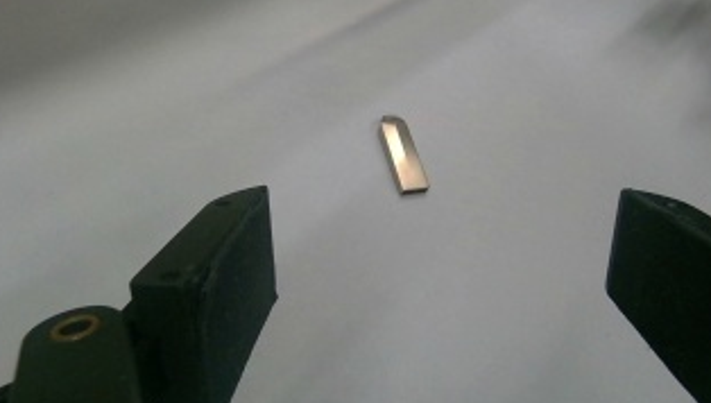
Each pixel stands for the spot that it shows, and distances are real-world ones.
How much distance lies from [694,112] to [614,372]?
19.0 centimetres

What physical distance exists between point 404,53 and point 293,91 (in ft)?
0.218

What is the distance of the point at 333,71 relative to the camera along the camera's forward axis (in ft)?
0.756

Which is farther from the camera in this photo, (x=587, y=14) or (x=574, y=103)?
(x=587, y=14)

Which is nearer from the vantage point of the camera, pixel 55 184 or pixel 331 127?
pixel 55 184

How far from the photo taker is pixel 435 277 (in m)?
0.186

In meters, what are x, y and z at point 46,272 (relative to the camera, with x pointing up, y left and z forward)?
(-0.022, 0.095, 0.158)

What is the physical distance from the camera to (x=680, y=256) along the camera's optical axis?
0.261 feet

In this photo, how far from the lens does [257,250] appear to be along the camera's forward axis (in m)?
0.091

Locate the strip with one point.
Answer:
(401, 152)

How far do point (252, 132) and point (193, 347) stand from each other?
0.461 feet

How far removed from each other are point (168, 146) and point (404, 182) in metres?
0.092

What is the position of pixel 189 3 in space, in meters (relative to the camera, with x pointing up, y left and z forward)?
(0.090, 0.075, 0.231)

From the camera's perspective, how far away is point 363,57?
0.240 metres

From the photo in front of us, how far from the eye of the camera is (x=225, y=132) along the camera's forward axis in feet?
0.654

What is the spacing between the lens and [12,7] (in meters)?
0.207

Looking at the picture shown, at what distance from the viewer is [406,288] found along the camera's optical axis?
181 millimetres

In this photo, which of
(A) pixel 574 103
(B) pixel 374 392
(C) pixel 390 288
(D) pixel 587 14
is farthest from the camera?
(D) pixel 587 14
